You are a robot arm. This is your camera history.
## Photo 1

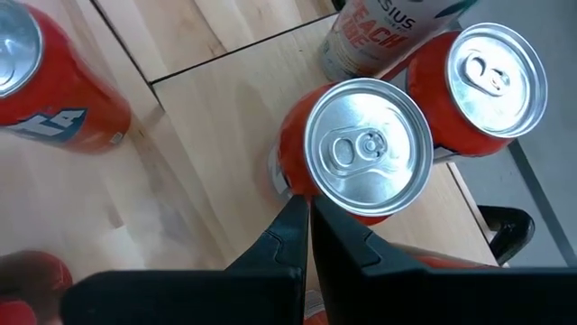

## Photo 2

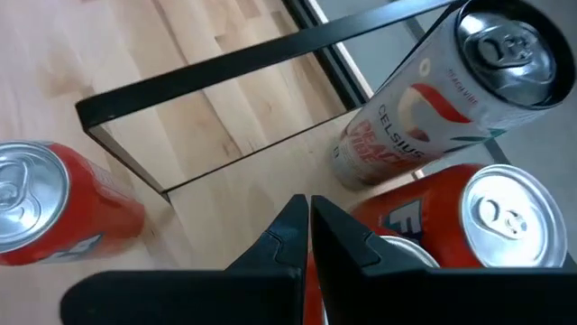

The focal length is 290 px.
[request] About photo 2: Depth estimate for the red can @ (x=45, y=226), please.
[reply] 0.138m
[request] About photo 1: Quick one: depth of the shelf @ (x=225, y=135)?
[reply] 0.224m
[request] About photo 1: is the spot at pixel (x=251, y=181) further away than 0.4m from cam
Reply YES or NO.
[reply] NO
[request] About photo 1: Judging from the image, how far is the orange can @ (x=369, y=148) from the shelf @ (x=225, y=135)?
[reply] 0.136m
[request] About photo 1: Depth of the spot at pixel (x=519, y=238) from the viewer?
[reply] 0.277m
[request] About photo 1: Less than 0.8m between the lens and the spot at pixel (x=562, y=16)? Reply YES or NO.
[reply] NO
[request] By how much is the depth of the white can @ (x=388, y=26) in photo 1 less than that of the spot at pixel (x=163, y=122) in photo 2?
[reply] 0.124m
